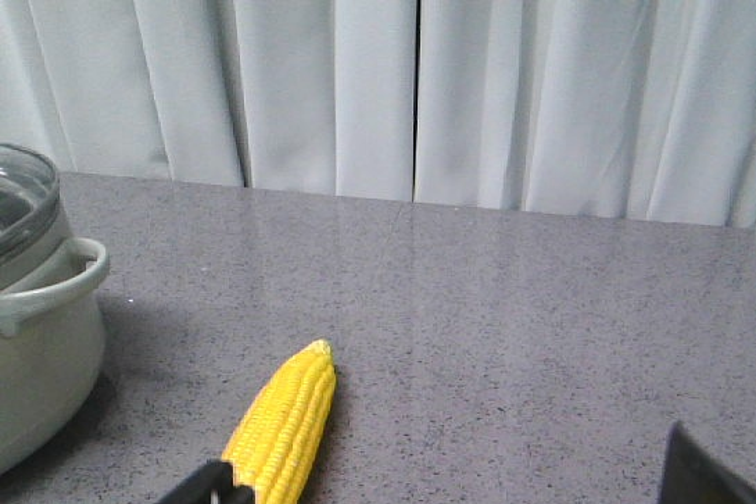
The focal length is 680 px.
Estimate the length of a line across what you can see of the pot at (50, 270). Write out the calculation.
Actual size ≈ 16.2 cm
Edge pixels: (54, 167), (54, 432)
Size in pixels = 432 − 167 = 265 px
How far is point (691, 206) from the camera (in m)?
0.769
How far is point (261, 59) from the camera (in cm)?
72.3
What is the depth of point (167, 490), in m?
0.404
